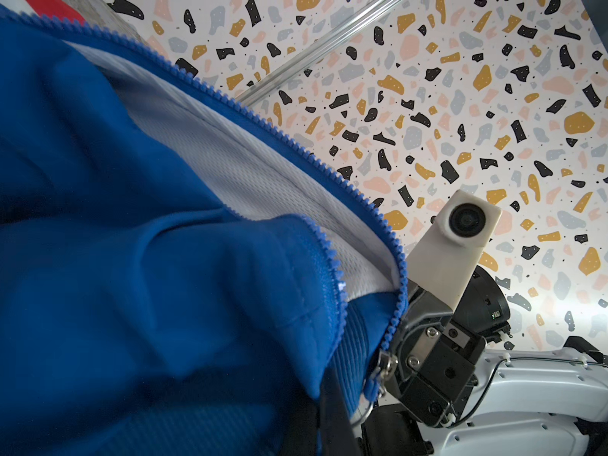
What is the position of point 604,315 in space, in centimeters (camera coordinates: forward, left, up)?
(60.0, -75.9, -20.5)

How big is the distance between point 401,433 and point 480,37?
0.873 meters

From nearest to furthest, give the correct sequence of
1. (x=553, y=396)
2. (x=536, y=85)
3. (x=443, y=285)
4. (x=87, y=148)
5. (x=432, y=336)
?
(x=87, y=148) < (x=432, y=336) < (x=443, y=285) < (x=553, y=396) < (x=536, y=85)

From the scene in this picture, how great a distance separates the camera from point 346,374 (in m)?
0.082

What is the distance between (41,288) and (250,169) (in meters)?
0.075

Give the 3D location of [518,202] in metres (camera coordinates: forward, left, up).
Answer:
(0.648, -0.565, 0.062)

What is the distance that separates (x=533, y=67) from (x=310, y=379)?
3.056 ft

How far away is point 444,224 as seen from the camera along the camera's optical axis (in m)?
0.179

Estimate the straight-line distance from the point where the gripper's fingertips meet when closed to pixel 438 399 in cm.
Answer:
11.1

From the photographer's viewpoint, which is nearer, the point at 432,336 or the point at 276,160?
the point at 276,160

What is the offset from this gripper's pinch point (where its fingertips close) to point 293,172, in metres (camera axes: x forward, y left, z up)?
(0.020, 0.008, 0.077)

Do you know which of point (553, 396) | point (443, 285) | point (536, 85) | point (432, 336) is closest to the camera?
point (432, 336)

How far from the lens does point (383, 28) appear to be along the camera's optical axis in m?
0.720

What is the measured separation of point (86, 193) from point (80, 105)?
0.099 feet

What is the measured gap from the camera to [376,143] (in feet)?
2.391

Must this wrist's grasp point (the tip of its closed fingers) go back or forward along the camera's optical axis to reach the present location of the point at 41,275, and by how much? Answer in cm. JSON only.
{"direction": "back", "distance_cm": 2.0}

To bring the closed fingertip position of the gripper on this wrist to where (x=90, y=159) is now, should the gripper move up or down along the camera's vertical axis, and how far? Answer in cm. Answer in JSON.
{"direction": "up", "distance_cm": 8.0}

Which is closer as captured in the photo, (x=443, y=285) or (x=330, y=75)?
(x=443, y=285)

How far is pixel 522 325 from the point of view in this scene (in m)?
0.637

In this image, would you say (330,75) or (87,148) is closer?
(87,148)

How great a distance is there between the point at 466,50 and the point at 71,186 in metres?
0.888

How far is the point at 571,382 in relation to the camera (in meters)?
0.248

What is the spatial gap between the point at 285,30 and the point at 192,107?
27.89 inches

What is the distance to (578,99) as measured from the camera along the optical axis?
0.627m

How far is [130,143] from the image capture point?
3.85 inches

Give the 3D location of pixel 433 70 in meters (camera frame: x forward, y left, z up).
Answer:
(0.698, -0.354, 0.399)

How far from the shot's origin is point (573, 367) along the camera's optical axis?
26.0 cm
